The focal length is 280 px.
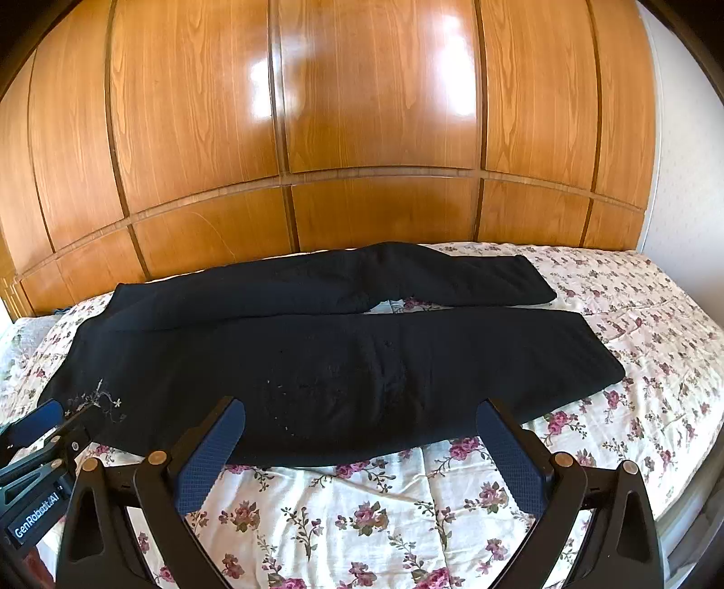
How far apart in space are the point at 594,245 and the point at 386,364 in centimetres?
81.9

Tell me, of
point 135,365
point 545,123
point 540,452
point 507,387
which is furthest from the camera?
point 545,123

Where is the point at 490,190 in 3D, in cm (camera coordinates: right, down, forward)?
(27.5, -26.3, 49.9)

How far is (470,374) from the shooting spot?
27.6 cm

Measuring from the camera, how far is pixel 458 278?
1.275 ft

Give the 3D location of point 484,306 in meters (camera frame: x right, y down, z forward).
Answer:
(0.172, -0.011, 0.355)

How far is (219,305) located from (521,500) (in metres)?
0.377

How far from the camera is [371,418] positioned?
0.820 ft

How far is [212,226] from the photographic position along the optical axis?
0.455m

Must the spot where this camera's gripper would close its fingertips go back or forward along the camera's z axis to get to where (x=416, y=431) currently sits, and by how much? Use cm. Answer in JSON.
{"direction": "forward", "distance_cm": 10.6}

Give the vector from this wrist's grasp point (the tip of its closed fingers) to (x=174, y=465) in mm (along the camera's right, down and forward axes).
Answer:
(-54, 7, -71)

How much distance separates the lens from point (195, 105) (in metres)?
0.307

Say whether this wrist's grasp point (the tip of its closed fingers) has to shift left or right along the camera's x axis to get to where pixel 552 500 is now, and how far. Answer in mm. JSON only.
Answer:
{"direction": "right", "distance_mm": 48}

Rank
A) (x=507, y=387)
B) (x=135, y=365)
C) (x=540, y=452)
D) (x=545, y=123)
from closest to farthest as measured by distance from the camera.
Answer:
(x=540, y=452) → (x=507, y=387) → (x=135, y=365) → (x=545, y=123)

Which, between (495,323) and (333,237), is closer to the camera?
(495,323)

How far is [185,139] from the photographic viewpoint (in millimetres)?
342

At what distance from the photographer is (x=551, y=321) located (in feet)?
1.075

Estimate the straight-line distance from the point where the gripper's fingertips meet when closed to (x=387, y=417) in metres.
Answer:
0.137

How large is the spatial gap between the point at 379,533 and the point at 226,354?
0.257 meters

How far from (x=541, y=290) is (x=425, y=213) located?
269 mm

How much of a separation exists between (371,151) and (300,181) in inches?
5.36

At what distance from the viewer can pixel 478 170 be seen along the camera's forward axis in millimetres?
471

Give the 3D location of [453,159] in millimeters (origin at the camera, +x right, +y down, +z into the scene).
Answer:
(180, -297, 452)

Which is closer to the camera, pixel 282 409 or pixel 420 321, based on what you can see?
pixel 282 409

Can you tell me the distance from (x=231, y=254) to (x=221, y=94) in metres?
0.312

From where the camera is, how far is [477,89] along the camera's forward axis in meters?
0.358

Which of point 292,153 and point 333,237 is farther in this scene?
point 333,237
